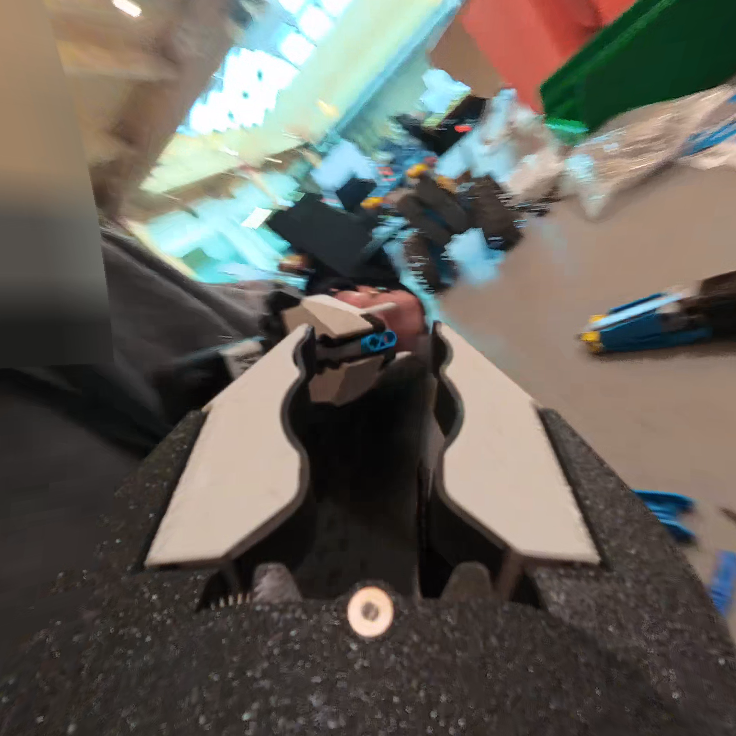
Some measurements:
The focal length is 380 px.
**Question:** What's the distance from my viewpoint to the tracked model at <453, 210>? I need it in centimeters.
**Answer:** Somewhere near 49.2 cm.

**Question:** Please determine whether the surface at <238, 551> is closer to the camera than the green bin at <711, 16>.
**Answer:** Yes

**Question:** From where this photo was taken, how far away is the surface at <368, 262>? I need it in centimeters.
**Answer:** Approximately 123.8 cm.

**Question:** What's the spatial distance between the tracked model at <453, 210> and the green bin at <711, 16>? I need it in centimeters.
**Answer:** Around 29.5 cm.

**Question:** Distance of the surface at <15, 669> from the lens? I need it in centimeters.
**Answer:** The camera is 5.1 cm from the surface at <15, 669>.

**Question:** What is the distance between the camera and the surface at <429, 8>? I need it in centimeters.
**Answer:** It's about 484.8 cm away.

